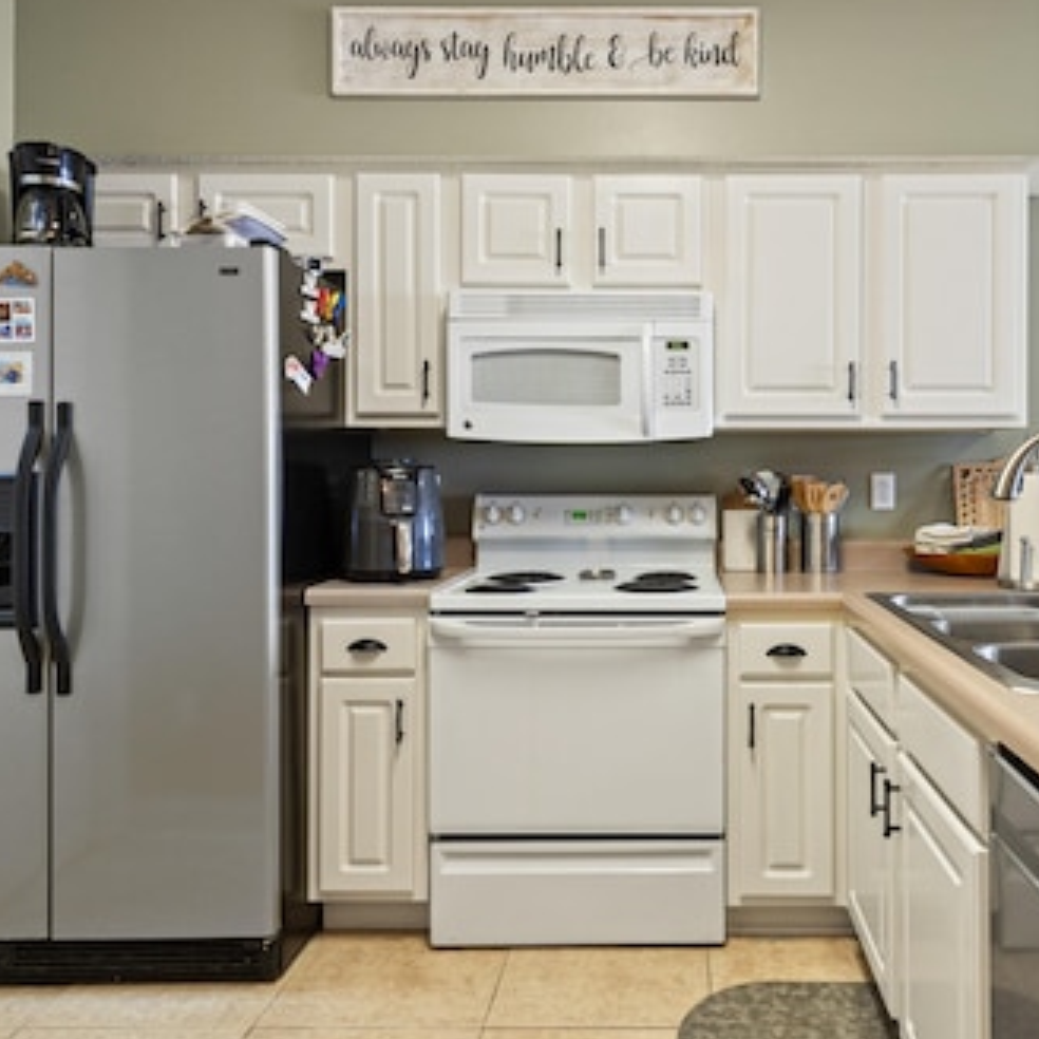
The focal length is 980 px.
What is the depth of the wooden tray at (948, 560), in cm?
284.4
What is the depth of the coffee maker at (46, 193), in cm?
240.0
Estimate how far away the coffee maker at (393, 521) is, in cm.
263.7
